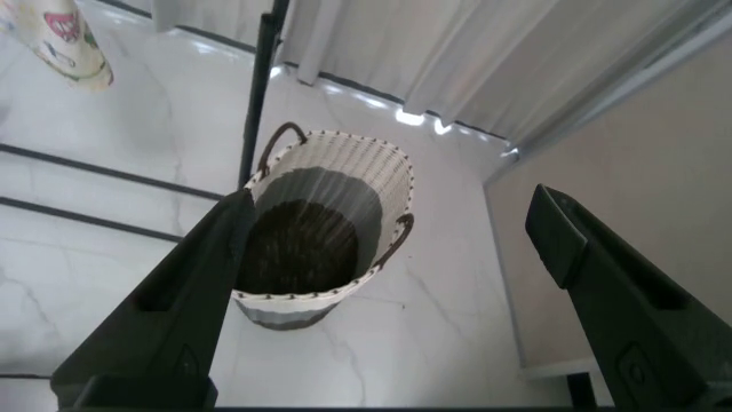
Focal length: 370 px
(1) What's the depth of the spot at pixel (170, 215) in this frame, in mm?
Solution: 1075 millimetres
(2) Find the depth of the spot at pixel (220, 163). In mm, please.
Solution: 1213 millimetres
(3) How far is the spot at pixel (650, 181) to the spot at pixel (21, 109), in mm?
Solution: 1823 millimetres
(4) i need the depth for the spot at pixel (650, 181)
In mm, please.
Solution: 1063 millimetres
(5) From the camera, how far is the spot at pixel (106, 247), in mm?
Solution: 973 millimetres
